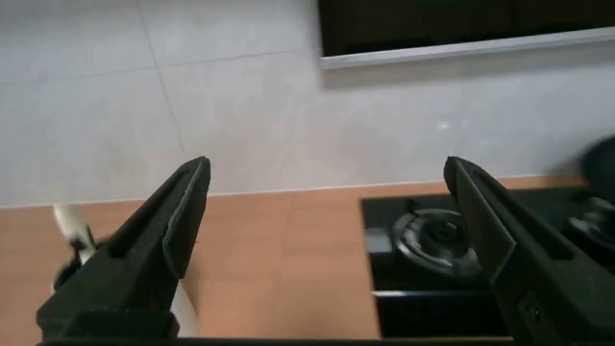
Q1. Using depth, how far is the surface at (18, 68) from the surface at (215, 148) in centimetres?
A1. 56.0 cm

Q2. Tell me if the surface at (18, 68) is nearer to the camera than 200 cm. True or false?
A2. true

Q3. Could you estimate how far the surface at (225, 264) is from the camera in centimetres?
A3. 67.9 cm

